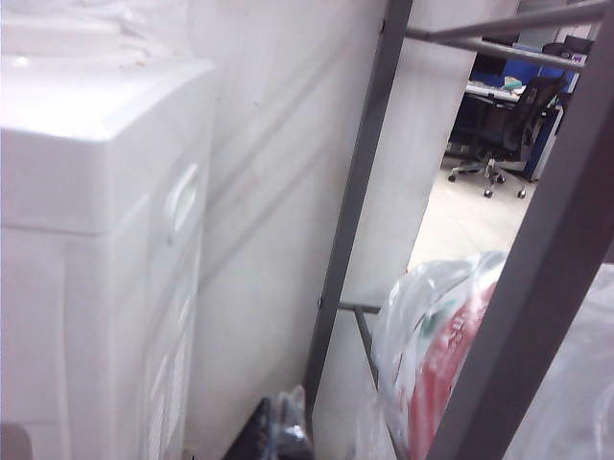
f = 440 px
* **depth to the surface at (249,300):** 54.2 cm
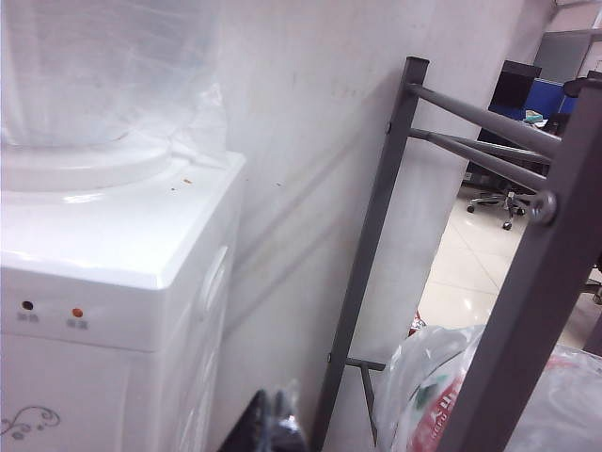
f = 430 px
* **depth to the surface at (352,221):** 51.5 cm
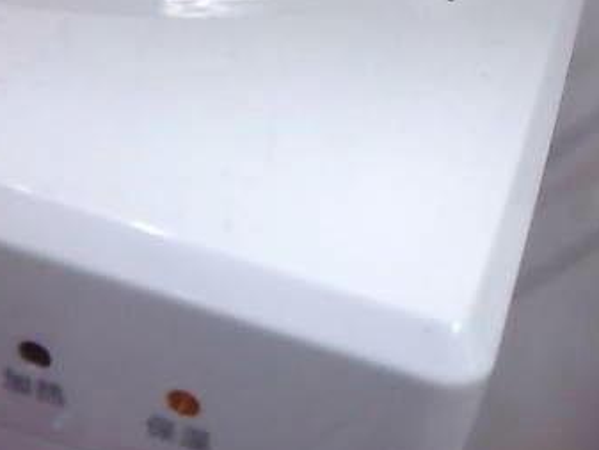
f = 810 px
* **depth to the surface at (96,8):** 16.6 cm
